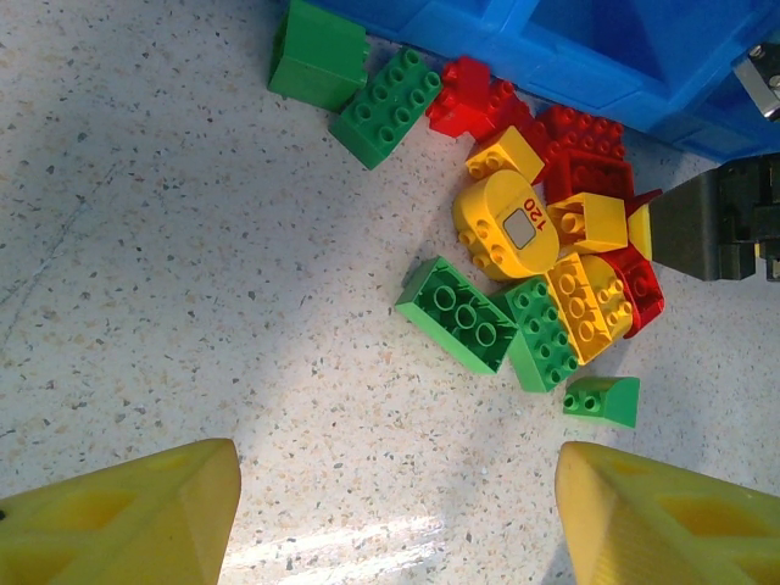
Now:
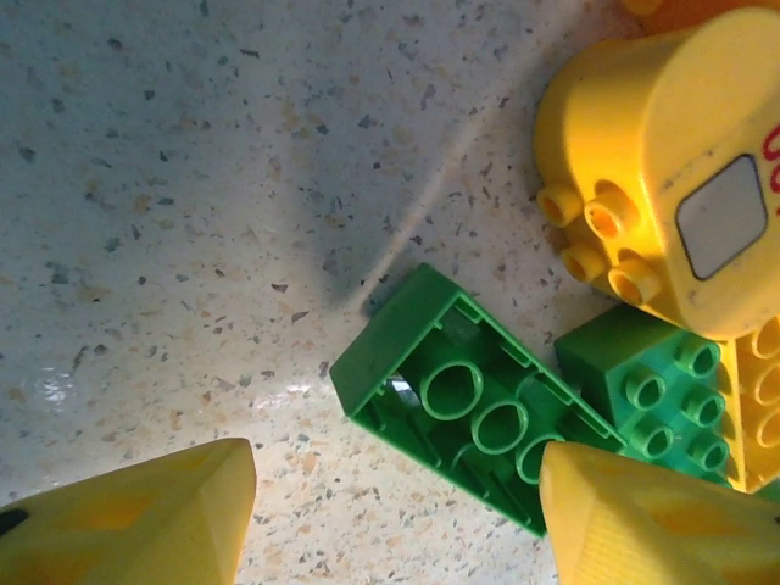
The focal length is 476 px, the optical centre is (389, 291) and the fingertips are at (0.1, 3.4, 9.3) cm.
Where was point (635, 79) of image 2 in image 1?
[479, 190]
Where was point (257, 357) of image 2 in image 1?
[364, 304]
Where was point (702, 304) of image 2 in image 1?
[523, 257]
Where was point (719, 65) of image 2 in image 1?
[502, 183]
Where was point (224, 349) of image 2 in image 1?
[353, 299]
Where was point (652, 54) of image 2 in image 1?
[482, 182]
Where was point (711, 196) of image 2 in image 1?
[513, 221]
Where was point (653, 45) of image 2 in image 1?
[482, 181]
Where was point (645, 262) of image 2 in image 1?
[500, 246]
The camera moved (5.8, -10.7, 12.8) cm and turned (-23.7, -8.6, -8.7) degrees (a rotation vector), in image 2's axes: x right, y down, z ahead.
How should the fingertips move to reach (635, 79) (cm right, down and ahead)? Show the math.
Match in image 1: (479, 190)
Lens distortion: small
Corrected for the turn = (479, 190) rotated by (23.7, 8.6, 8.7) degrees = (619, -35)
Shift in y = -35 - 79 = -114 px
Pixels from centre = -35 - 291 = -326 px
Depth = (focal length × move down - pixels from centre × move ahead) / shift = (476 × (-10.7) - (-326) × 12.8) / (-114) = (-5093.2 - (-4172.8)) / (-114) = -920.4 / (-114) = 8.1 cm
Right of the camera = (x - centre x) × depth / focal length = (635 - 389) × 8.1 / 476 = 4.2 cm
Down from the camera = (y - centre y) × depth / focal length = (79 - 291) × 8.1 / 476 = -3.6 cm
Offset = (right, down, depth) - fingertips = (4.2, -3.6, 8.1) - (0.1, 3.4, 9.3) = (4.1, -7.0, -1.2) cm
If I closed now, would that point be between the fingertips? no
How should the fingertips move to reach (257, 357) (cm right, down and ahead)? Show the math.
Match in image 1: (364, 304)
Lens distortion: small
Corrected for the turn = (364, 304) rotated by (23.7, 8.6, 8.7) degrees = (451, 99)
Shift in y = 99 - 357 = -258 px
Pixels from centre = 99 - 291 = -192 px
Depth = (focal length × move down - pixels from centre × move ahead) / shift = (476 × (-10.7) - (-192) × 12.8) / (-258) = (-5093.2 - (-2457.6)) / (-258) = -2635.6 / (-258) = 10.2 cm
Right of the camera = (x - centre x) × depth / focal length = (257 - 389) × 10.2 / 476 = -2.8 cm
Down from the camera = (y - centre y) × depth / focal length = (357 - 291) × 10.2 / 476 = 1.4 cm
Offset = (right, down, depth) - fingertips = (-2.8, 1.4, 10.2) - (0.1, 3.4, 9.3) = (-2.9, -2.0, 0.9) cm
If I closed now, would that point be between the fingertips? no
